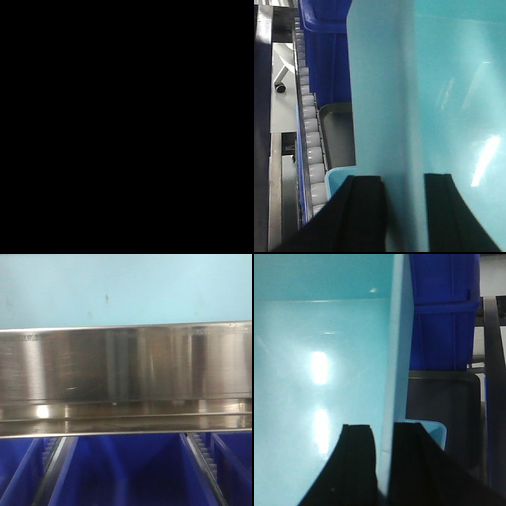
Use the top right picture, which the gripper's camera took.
Can you tell how far the roller track located at (x=309, y=137) is from the camera in centimetres?
Answer:
It's roughly 54.7 cm from the lens.
Quick check: how far is the roller track located at (x=309, y=137) from the large light blue bin located at (x=502, y=93) in centimetres?
Answer:
My estimate is 37.6 cm.
Is the large light blue bin located at (x=502, y=93) further back in the scene than the dark grey tray located at (x=338, y=132)?
Answer:
no
Need depth of the spot at pixel (x=494, y=47) from the camera. I need it in centimetres.
Answer:
It's about 24.8 cm away.
What depth does the camera see the spot at pixel (x=426, y=171) at in centimetres?
Answer:
Maybe 22.8 cm.
Figure out the depth difference between the spot at pixel (x=453, y=161) and the closer spot at pixel (x=375, y=117)
I need it in centimetres.
Answer:
Roughly 9.0 cm.
